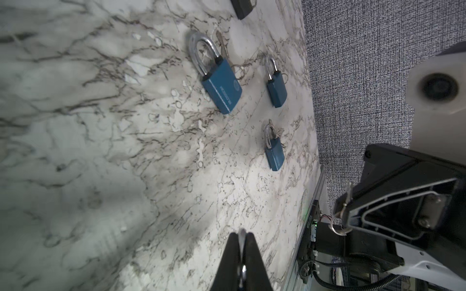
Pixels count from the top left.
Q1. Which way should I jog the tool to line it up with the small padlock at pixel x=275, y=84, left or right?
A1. Right

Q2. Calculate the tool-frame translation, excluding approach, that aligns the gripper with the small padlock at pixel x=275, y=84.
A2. Right 6 centimetres, up 6 centimetres

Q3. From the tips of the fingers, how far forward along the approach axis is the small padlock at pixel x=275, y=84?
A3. Approximately 20 centimetres

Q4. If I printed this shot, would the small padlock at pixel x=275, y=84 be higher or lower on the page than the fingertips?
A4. Higher

